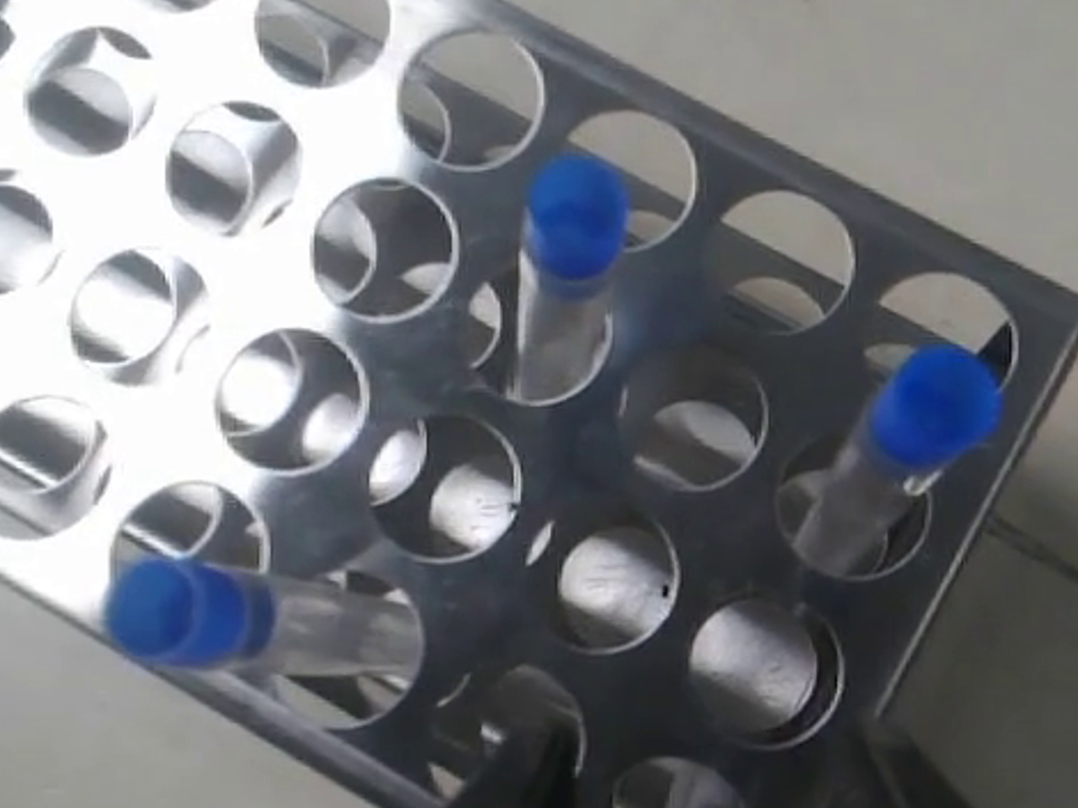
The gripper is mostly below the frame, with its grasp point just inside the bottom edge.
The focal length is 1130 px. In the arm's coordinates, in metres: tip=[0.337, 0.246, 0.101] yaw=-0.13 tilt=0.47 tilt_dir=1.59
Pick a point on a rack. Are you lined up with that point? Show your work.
Rack: at (1035, 331)
Where the gripper would land: (718, 759)
Offset right in the picture: about 0.044 m
Offset up in the picture: about 0.060 m
Picture right, in the arm's axes = (cos(yaw), sin(yaw)) = (cos(-0.13), sin(-0.13)) = (0.992, -0.130)
Picture up, in the arm's axes = (-sin(yaw), cos(yaw)) = (0.130, 0.992)
Move = offset right * picture right + offset up * picture up = 0.044 * (0.992, -0.130) + 0.060 * (0.130, 0.992) = (0.051, 0.054) m
Target = tip + move = (0.337, 0.246) + (0.051, 0.054) = (0.388, 0.300) m
Distance to move = sqrt(0.051^2 + 0.054^2) = 0.074 m
Lined up (within 0.02 m)? 0.074 >= 0.02, so no
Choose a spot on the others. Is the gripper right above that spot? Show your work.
Others: at (184, 614)
Where the gripper would land: (718, 759)
Offset right in the picture: about -0.057 m
Offset up in the picture: about 0.018 m
Picture right, in the arm's axes = (cos(yaw), sin(yaw)) = (cos(-0.13), sin(-0.13)) = (0.992, -0.130)
Picture up, in the arm's axes = (-sin(yaw), cos(yaw)) = (0.130, 0.992)
Move = offset right * picture right + offset up * picture up = -0.057 * (0.992, -0.130) + 0.018 * (0.130, 0.992) = (-0.054, 0.025) m
Target = tip + move = (0.337, 0.246) + (-0.054, 0.025) = (0.283, 0.271) m
Distance to move = sqrt((-0.054)^2 + 0.025^2) = 0.060 m
Lined up (within 0.02 m)? 0.060 >= 0.02, so no
